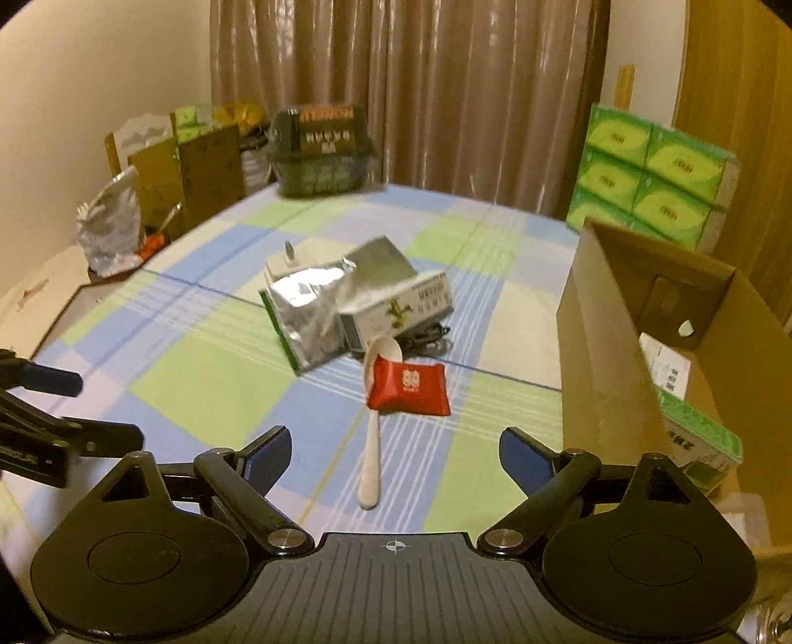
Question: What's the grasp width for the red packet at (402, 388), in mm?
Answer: roughly 40mm

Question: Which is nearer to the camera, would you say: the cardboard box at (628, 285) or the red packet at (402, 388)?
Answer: The red packet is nearer.

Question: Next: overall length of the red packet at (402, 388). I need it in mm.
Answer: 61mm or so.

